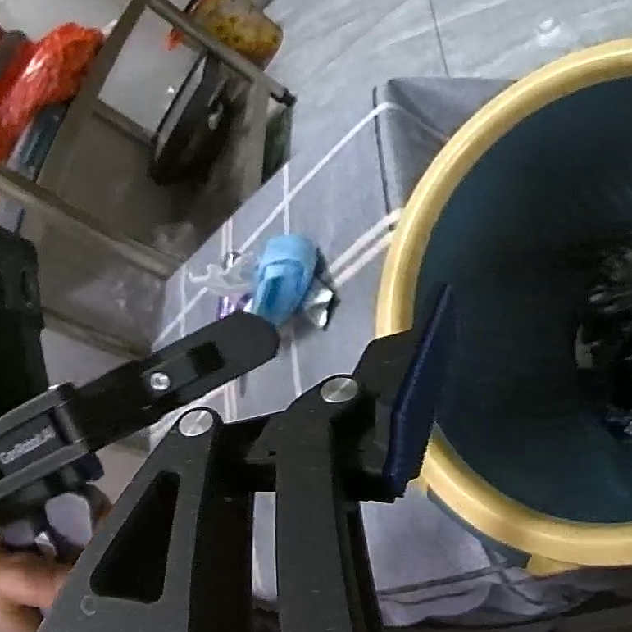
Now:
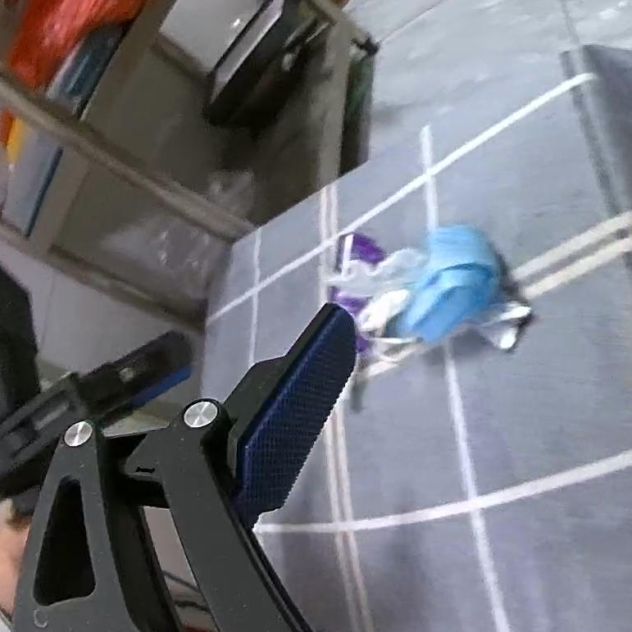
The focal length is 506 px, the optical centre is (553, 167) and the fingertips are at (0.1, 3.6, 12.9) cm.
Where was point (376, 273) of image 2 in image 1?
[230, 276]
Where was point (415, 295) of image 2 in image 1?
[255, 291]
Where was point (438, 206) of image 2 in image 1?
[290, 225]
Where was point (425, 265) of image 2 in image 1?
[258, 266]
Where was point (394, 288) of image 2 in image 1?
[244, 289]
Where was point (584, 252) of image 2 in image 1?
[369, 245]
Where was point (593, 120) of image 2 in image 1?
[383, 140]
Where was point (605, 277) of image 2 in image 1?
[379, 262]
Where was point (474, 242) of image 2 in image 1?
[294, 245]
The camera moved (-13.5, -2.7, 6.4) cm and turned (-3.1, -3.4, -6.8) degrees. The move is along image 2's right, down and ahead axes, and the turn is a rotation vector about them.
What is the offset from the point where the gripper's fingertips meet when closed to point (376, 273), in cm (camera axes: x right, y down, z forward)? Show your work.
Same point in image 1: (230, 276)
Lens distortion: too large to triangulate
Estimated depth ≈ 28.5 cm
Right of the camera ≈ -10.6 cm
Down from the camera ≈ 6.4 cm
Offset = (right, down, depth) - fingertips = (-10.6, 6.4, 28.5) - (0.1, 3.6, 12.9) = (-10.7, 2.8, 15.6) cm
Between the fingers? no
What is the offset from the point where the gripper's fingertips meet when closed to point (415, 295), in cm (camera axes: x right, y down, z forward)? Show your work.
Same point in image 1: (255, 291)
Lens distortion: too large to triangulate
Estimated depth ≈ 27.3 cm
Right of the camera ≈ -7.9 cm
Down from the camera ≈ 7.3 cm
Offset = (right, down, depth) - fingertips = (-7.9, 7.3, 27.3) - (0.1, 3.6, 12.9) = (-8.0, 3.7, 14.4) cm
Between the fingers? no
